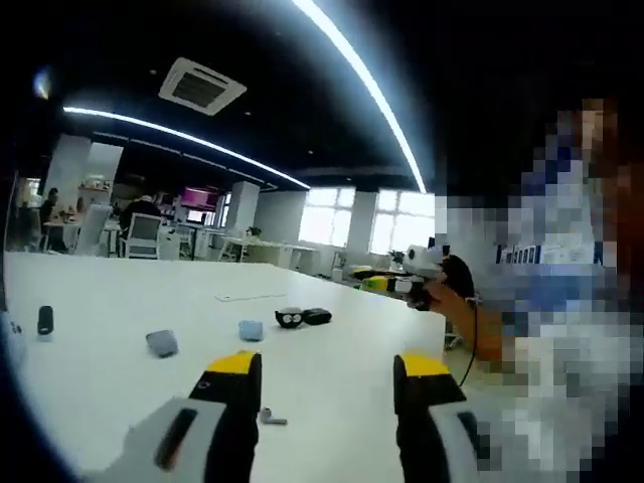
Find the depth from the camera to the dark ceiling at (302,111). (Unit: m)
Seen from the camera, the dark ceiling at (302,111) lies at a depth of 2.40 m.
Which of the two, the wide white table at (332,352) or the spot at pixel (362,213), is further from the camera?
Of the wide white table at (332,352) and the spot at pixel (362,213), the one farther from the camera is the spot at pixel (362,213).
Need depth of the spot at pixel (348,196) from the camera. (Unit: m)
Relative to the camera, the spot at pixel (348,196) sits at a depth of 5.45 m.
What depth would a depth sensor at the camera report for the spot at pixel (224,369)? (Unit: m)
In camera coordinates, the spot at pixel (224,369) has a depth of 0.08 m.
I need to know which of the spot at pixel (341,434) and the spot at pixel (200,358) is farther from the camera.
From the camera's viewpoint, the farther of the spot at pixel (341,434) and the spot at pixel (200,358) is the spot at pixel (200,358).
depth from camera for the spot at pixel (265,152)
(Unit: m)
From the viewpoint of this photo, the spot at pixel (265,152) is 3.95 m away.
